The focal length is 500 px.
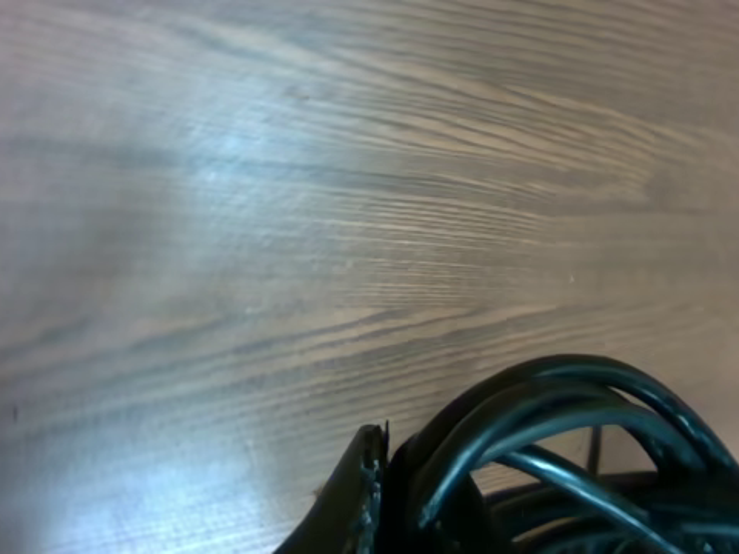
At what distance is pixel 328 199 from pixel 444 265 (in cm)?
9.6

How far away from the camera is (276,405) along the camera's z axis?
0.320 m

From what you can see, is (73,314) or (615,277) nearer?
(73,314)

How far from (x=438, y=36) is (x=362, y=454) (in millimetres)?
316

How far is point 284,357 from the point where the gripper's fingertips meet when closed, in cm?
23.1

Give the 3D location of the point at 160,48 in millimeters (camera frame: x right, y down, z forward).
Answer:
(-109, -120, 271)

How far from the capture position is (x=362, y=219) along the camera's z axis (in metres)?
0.326

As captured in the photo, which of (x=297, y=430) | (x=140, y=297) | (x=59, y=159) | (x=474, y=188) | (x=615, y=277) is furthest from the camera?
(x=615, y=277)

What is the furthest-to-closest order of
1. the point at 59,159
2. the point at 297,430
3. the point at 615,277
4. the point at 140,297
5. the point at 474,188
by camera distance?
the point at 615,277, the point at 474,188, the point at 297,430, the point at 140,297, the point at 59,159

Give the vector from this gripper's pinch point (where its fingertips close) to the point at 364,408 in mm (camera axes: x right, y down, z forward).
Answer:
(-10, 56, 249)

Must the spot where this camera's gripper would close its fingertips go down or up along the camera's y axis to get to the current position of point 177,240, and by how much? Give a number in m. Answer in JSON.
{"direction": "up", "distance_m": 0.054}

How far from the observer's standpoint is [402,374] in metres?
0.352

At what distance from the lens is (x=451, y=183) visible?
1.140 ft

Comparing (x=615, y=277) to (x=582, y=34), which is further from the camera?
(x=615, y=277)

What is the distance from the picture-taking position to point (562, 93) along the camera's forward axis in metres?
0.375

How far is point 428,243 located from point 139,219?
17.8 cm

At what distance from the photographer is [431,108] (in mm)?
334

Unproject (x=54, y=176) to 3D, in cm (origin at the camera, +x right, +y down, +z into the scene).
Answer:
(-15.7, -5.0, 26.1)

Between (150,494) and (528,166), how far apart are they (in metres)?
0.332

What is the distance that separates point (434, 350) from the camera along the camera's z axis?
0.360 metres

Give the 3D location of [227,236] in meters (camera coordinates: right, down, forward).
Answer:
(-0.081, -0.024, 0.296)

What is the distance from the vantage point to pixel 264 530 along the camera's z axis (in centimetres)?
32.8

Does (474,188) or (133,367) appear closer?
(133,367)

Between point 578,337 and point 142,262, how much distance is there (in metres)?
0.333

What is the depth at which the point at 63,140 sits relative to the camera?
261 millimetres

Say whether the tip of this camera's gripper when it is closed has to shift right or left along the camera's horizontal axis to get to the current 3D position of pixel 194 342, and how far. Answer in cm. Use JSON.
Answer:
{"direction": "left", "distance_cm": 10.7}

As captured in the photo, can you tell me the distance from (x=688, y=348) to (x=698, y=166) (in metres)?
0.178
